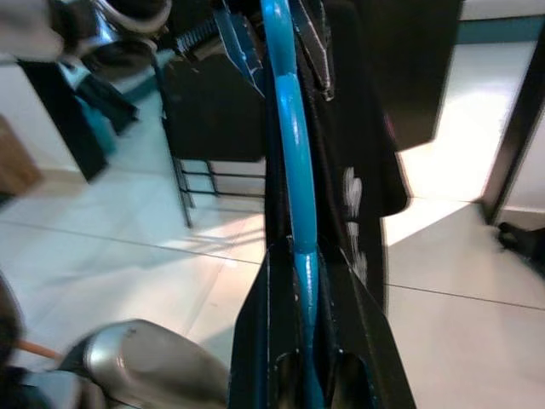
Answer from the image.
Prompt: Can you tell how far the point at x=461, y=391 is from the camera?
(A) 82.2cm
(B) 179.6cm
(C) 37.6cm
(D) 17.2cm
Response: (A) 82.2cm

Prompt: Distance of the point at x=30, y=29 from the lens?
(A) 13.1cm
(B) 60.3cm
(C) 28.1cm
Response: (C) 28.1cm

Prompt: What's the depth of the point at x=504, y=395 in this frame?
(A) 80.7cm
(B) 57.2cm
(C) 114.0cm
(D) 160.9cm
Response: (A) 80.7cm

